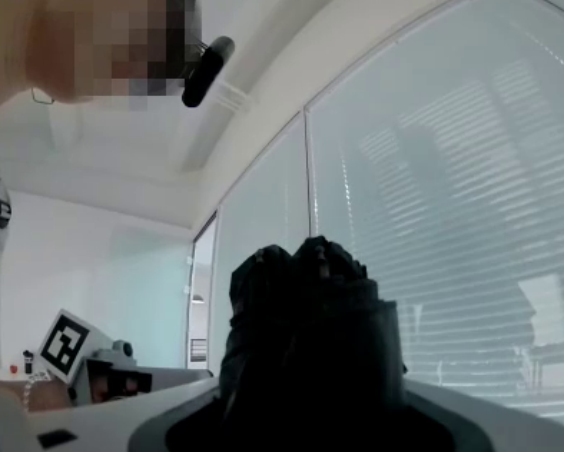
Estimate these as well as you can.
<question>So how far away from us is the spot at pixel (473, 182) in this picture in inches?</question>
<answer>15.6 inches</answer>
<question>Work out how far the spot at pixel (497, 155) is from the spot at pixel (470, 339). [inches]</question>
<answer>17.1 inches</answer>
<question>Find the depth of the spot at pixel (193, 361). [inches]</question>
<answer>83.7 inches</answer>
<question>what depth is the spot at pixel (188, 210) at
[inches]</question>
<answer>112.5 inches</answer>
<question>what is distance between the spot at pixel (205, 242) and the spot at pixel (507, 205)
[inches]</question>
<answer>99.4 inches</answer>
